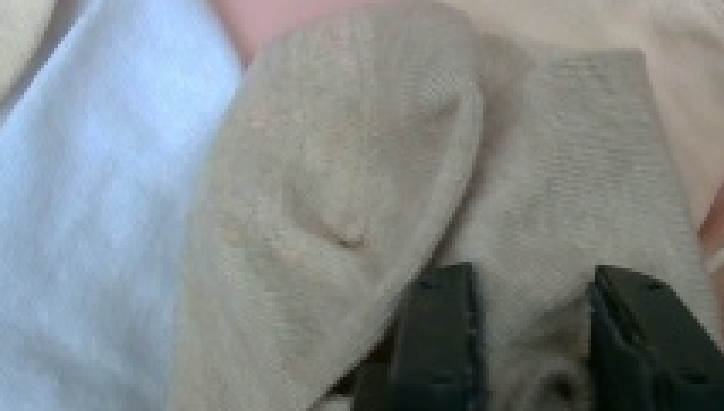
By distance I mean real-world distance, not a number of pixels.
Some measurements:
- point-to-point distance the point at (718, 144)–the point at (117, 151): 12.3 centimetres
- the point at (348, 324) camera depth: 9.7 centimetres
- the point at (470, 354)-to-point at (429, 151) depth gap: 3.4 centimetres
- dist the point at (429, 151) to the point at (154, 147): 6.3 centimetres
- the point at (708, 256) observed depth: 14.0 centimetres
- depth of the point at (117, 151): 14.8 centimetres
